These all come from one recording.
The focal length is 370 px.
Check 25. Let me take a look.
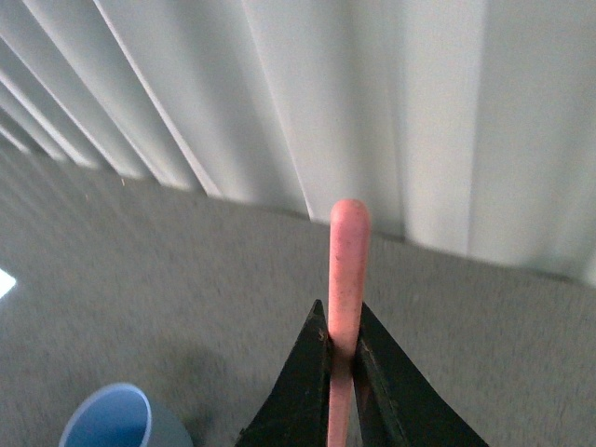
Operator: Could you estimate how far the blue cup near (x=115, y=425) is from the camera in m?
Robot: Its depth is about 0.336m.
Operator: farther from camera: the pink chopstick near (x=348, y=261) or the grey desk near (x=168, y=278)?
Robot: The farther one is the grey desk.
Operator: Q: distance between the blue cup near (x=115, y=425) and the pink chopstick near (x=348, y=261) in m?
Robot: It comes to 0.361m.
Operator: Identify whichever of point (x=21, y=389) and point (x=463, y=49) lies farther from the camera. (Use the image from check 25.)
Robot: That's point (x=21, y=389).
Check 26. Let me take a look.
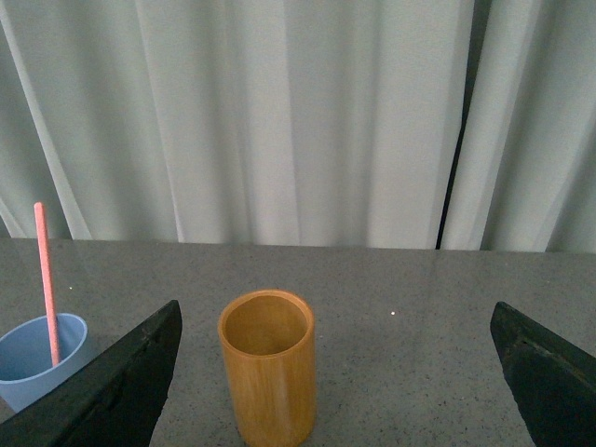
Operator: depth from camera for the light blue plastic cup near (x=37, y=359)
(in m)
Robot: Depth: 0.364m.
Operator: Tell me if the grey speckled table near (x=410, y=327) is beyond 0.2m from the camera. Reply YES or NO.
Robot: YES
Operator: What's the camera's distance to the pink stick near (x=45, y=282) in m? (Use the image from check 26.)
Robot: It's 0.347m away.
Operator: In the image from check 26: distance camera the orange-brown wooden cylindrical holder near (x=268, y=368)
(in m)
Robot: 0.281m from the camera.
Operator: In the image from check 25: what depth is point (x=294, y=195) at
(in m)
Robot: Approximately 0.574m.
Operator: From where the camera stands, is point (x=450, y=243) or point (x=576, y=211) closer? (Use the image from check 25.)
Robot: Going with point (x=576, y=211).
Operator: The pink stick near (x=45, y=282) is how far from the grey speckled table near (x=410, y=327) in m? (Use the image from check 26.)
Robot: About 0.413m, straight-line.
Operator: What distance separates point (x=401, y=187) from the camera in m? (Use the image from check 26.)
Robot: The camera is 0.585m from point (x=401, y=187).
